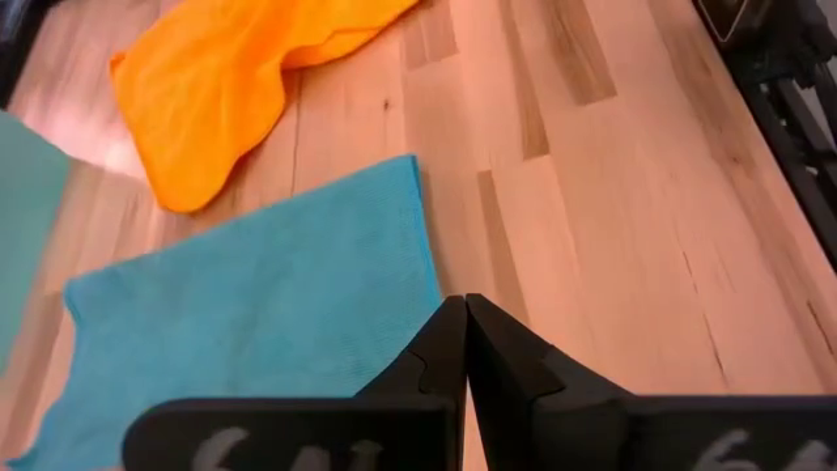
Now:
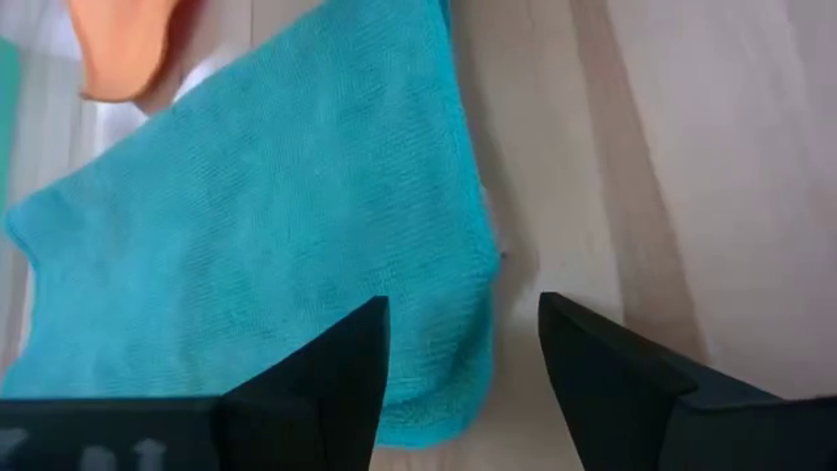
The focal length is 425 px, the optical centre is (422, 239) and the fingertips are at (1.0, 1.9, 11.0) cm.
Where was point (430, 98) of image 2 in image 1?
[409, 238]
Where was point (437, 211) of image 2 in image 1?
[413, 293]
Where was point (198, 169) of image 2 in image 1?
[250, 263]
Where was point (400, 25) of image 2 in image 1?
[395, 197]
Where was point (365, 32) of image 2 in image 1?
[373, 198]
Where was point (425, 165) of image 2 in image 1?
[409, 269]
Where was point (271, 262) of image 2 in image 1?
[304, 323]
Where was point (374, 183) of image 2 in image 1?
[378, 278]
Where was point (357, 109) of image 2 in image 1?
[366, 239]
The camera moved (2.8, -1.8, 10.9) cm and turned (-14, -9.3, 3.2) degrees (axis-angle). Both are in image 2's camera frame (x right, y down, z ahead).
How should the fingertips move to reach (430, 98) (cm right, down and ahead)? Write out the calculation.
Same point in image 1: (409, 238)
Lens distortion: small
Without the rotation = (409, 238) rotated by (14, 9.3, -3.2) degrees = (476, 130)
Parallax in x = 476 − 430 = 46 px
Pixels from centre = 476 − 422 = 54 px
Depth = (focal length × move right − pixels from centre × move ahead) ÷ parallax = (425 × 2.8 − 54 × 10.9) ÷ 46 = (1190 − 588.6) ÷ 46 = 601.4 ÷ 46 = 13.1 cm
Right of the camera = (x − centre x) × depth ÷ focal length = (430 − 422) × 13.1 ÷ 425 = 0.2 cm
Down from the camera = (y − centre y) × depth ÷ focal length = (98 − 239) × 13.1 ÷ 425 = -4.3 cm
Offset = (right, down, depth) − fingertips = (0.2, -4.3, 13.1) − (1.0, 1.9, 11.0) = (-0.8, -6.2, 2.1) cm
Between the fingers? no
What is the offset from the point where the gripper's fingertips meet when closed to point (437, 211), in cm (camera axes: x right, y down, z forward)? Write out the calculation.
Same point in image 1: (413, 293)
Lens distortion: small
Without the rotation = (413, 293) rotated by (14, 9.3, -3.2) degrees = (483, 187)
Parallax in x = 483 − 437 = 46 px
Pixels from centre = 483 − 422 = 61 px
Depth = (focal length × move right − pixels from centre × move ahead) ÷ parallax = (425 × 2.8 − 61 × 10.9) ÷ 46 = (1190 − 664.9) ÷ 46 = 525.1 ÷ 46 = 11.4 cm
Right of the camera = (x − centre x) × depth ÷ focal length = (437 − 422) × 11.4 ÷ 425 = 0.4 cm
Down from the camera = (y − centre y) × depth ÷ focal length = (211 − 239) × 11.4 ÷ 425 = -0.8 cm
Offset = (right, down, depth) − fingertips = (0.4, -0.8, 11.4) − (1.0, 1.9, 11.0) = (-0.6, -2.7, 0.4) cm
Between the fingers? no
